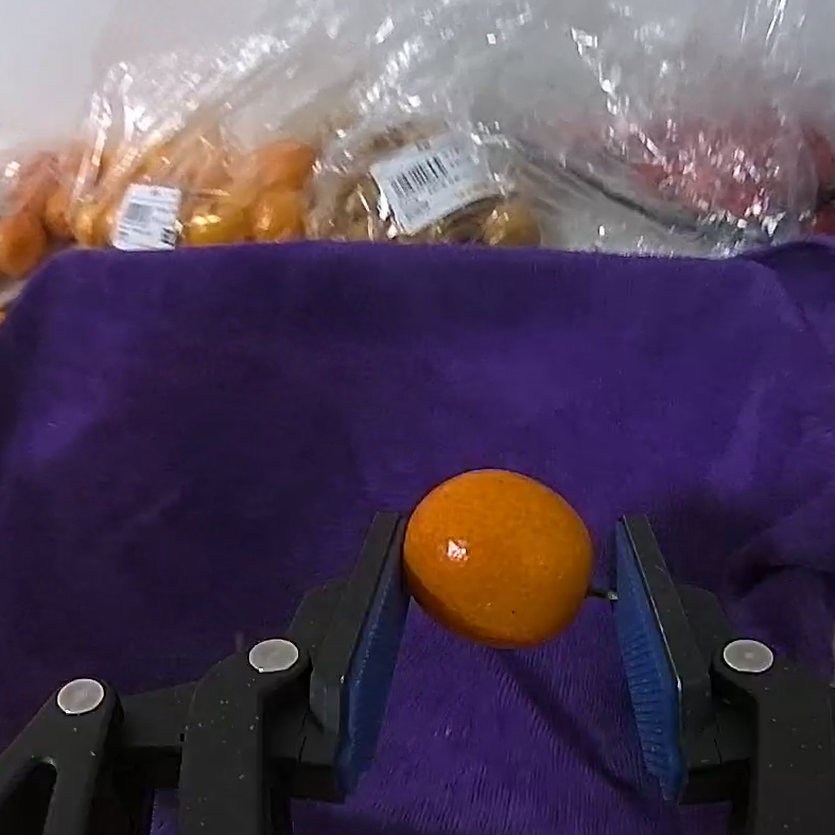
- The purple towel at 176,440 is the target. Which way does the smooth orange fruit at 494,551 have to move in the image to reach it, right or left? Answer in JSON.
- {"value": "left"}
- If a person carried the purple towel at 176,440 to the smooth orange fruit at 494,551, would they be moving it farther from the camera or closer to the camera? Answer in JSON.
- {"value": "closer"}
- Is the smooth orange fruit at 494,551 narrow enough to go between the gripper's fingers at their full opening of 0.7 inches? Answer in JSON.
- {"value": false}
